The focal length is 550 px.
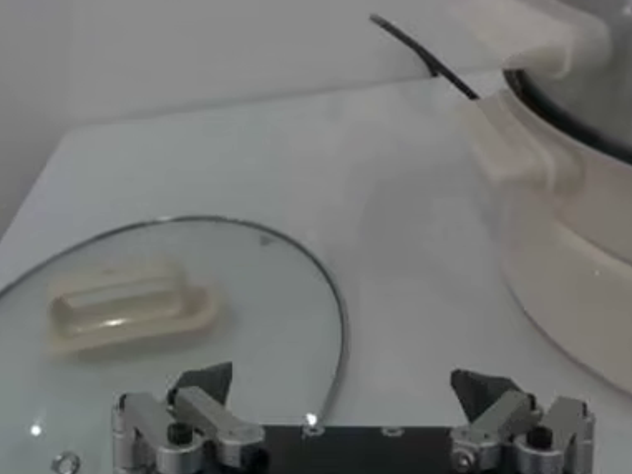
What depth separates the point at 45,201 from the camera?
54.9 cm

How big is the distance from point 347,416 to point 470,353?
3.58 inches

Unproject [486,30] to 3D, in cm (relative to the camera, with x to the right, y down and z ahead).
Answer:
(8.0, -9.6, 25.6)

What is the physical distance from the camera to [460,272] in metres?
0.41

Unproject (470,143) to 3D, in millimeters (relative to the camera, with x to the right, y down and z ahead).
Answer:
(86, -52, 305)

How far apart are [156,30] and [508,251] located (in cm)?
45.6

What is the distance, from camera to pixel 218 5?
0.60 m

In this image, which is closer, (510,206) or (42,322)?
(510,206)

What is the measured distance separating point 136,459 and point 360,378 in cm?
21.4

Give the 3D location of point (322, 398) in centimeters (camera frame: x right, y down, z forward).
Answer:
(0.4, 10.0, 33.5)

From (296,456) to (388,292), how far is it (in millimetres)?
264

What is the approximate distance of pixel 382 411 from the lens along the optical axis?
1.078 ft

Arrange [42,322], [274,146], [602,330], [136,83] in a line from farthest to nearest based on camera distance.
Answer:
[136,83] > [274,146] > [42,322] > [602,330]

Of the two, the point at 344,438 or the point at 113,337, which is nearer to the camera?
the point at 344,438

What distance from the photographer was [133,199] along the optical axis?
53.3 cm

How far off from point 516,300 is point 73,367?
311 mm

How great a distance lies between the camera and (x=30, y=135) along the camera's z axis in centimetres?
66.3

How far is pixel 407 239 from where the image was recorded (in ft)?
1.47

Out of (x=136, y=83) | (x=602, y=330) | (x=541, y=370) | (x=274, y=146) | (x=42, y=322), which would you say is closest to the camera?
(x=602, y=330)

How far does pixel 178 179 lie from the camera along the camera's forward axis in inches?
21.72

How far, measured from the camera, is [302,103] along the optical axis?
654mm

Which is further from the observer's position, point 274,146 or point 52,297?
point 274,146

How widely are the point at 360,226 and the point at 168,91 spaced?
1.069ft
